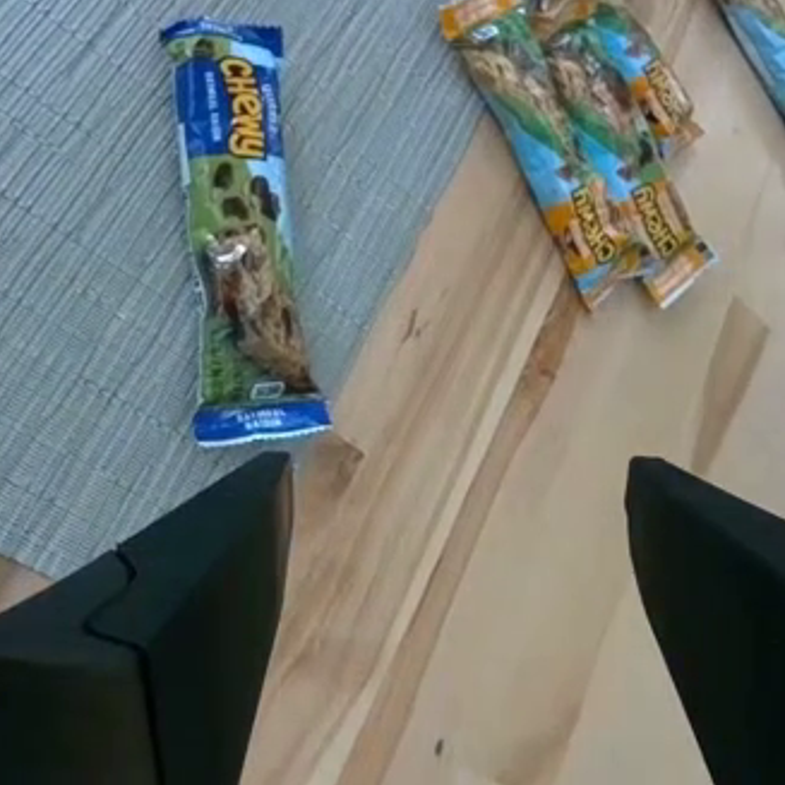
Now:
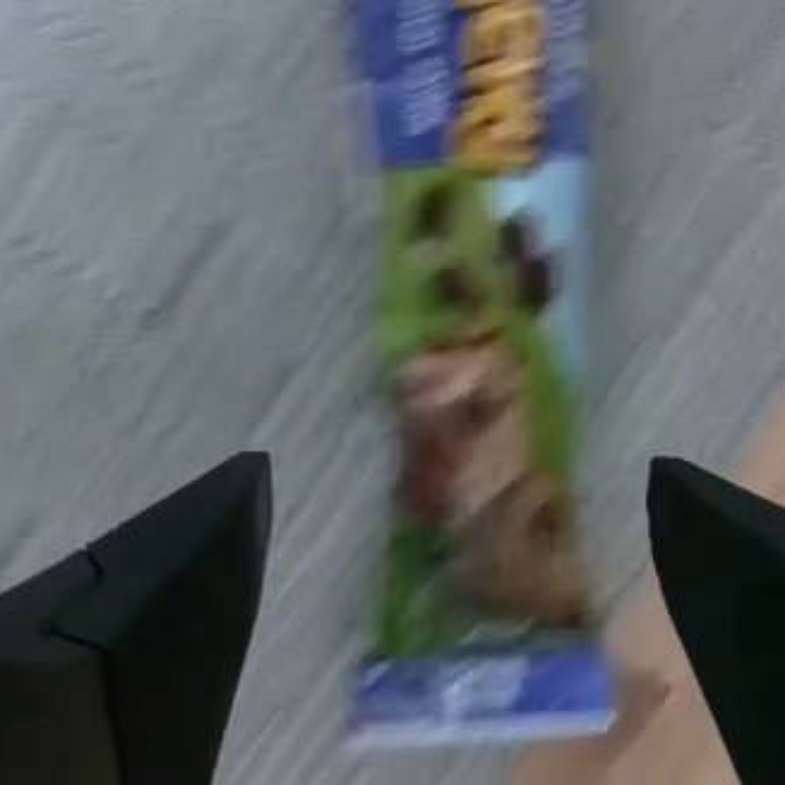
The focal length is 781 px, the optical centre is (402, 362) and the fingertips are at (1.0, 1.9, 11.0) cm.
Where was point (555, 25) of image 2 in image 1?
[267, 104]
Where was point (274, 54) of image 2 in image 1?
[137, 113]
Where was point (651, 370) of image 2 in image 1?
[325, 271]
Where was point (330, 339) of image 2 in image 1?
[167, 250]
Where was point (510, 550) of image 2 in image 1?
[270, 332]
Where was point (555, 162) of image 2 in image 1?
[272, 158]
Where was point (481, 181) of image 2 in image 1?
[243, 160]
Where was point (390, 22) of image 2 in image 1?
[198, 96]
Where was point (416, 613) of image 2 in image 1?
[226, 367]
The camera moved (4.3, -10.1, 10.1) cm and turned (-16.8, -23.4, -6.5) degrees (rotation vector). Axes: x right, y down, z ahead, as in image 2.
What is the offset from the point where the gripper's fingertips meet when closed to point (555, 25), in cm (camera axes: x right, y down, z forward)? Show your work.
Same point in image 1: (267, 104)
Lens distortion: small
Without the rotation = (267, 104) rotated by (16.8, 23.4, 6.5) degrees = (649, -196)
Shift in y = -196 − 25 = -221 px
Pixels from centre = -196 − 362 = -558 px
Depth = (focal length × move down − pixels from centre × move ahead) / shift = (781 × (-10.1) − (-558) × 10.1) / (-221) = (-7888.1 − (-5635.8)) / (-221) = -2252.3 / (-221) = 10.2 cm
Right of the camera = (x − centre x) × depth / focal length = (555 − 402) × 10.2 / 781 = 2.0 cm
Down from the camera = (y − centre y) × depth / focal length = (25 − 362) × 10.2 / 781 = -4.4 cm
From the fingertips = (right, down, depth) − fingertips = (2.0, -4.4, 10.2) − (1.0, 1.9, 11.0) = (1.0, -6.3, -0.8) cm
Between the fingers? no
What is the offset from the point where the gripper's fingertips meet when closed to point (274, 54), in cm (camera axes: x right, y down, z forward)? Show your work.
Same point in image 1: (137, 113)
Lens distortion: small
Without the rotation = (137, 113) rotated by (16.8, 23.4, 6.5) degrees = (500, -170)
Shift in x = 500 − 274 = 226 px
Pixels from centre = 500 − 402 = 98 px
Depth = (focal length × move right − pixels from centre × move ahead) / shift = (781 × 4.3 − 98 × 10.1) / 226 = (3358.3 − 989.8) / 226 = 2368.5 / 226 = 10.5 cm
Right of the camera = (x − centre x) × depth / focal length = (274 − 402) × 10.5 / 781 = -1.7 cm
Down from the camera = (y − centre y) × depth / focal length = (54 − 362) × 10.5 / 781 = -4.1 cm
From the fingertips = (right, down, depth) − fingertips = (-1.7, -4.1, 10.5) − (1.0, 1.9, 11.0) = (-2.7, -6.0, -0.5) cm
Between the fingers? no
